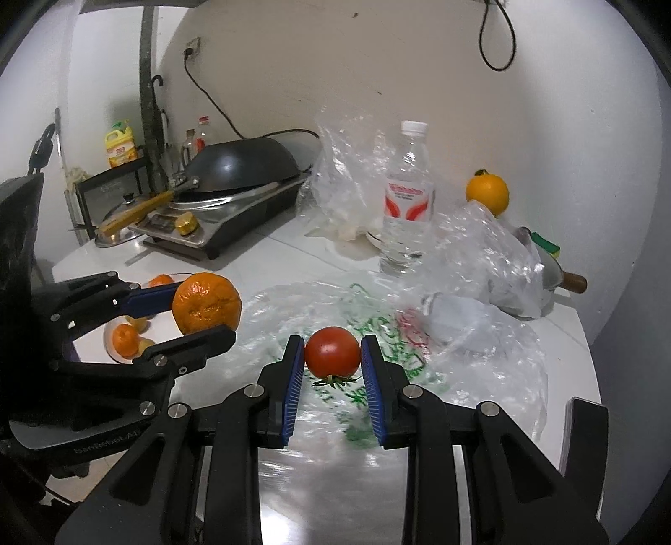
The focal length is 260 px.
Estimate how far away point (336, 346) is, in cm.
11.5
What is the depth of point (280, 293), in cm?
27.9
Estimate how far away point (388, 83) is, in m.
0.479
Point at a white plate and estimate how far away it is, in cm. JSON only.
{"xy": [162, 328], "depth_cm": 28.6}
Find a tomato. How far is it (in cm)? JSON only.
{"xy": [331, 351], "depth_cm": 11.4}
